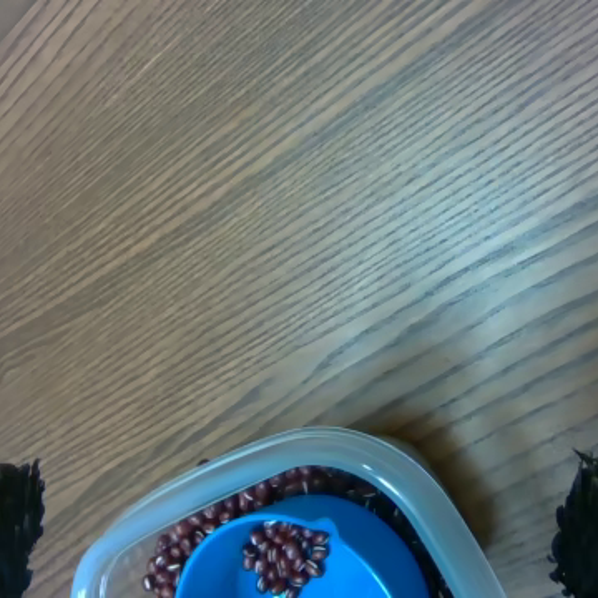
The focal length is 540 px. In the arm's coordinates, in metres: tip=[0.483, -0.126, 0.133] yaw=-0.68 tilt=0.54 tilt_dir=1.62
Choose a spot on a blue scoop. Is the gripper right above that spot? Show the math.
Blue scoop: pixel (369, 565)
Where the gripper would land: (434, 371)
Error right in the picture ≈ -0.009 m
Error up in the picture ≈ -0.052 m
Picture right, in the arm's axes = (cos(yaw), sin(yaw)) = (cos(-0.68), sin(-0.68)) = (0.778, -0.629)
Picture up, in the arm's axes = (-sin(yaw), cos(yaw)) = (0.629, 0.778)
Move = error right · picture right + error up · picture up = -0.009 · (0.778, -0.629) + (-0.052) · (0.629, 0.778) = (-0.040, -0.035) m
Goal = tip + move = (0.483, -0.126) + (-0.040, -0.035) = (0.443, -0.161) m
Distance to move = √((-0.040)² + (-0.035)²) = 0.053 m
Lined up (within 0.02 m)? 0.053 ≥ 0.02, so no
